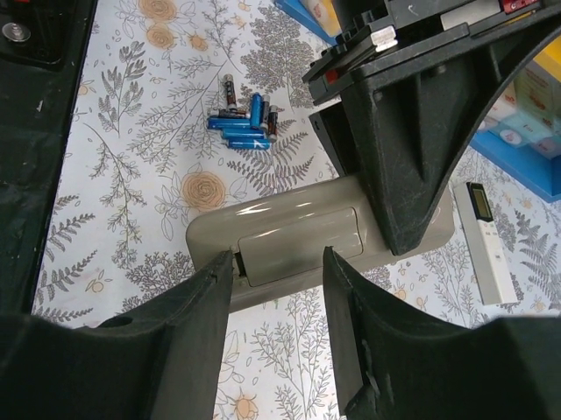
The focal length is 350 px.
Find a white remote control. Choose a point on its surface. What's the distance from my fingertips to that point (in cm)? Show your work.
Where the fingertips would meet: pixel (277, 258), depth ≈ 14.9 cm
White remote control: pixel (482, 235), depth ≈ 40.8 cm
Forward = object depth - fingertip depth = 40.8 - 14.9 = 25.9 cm
Right of the fingertips ≈ 24.2 cm
Down from the fingertips ≈ 0.7 cm
Distance = sqrt(forward^2 + right^2 + down^2) = sqrt(25.9^2 + 24.2^2 + 0.7^2) = 35.5 cm
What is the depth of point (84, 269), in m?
0.253
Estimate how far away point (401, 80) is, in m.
0.126
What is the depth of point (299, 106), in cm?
39.4
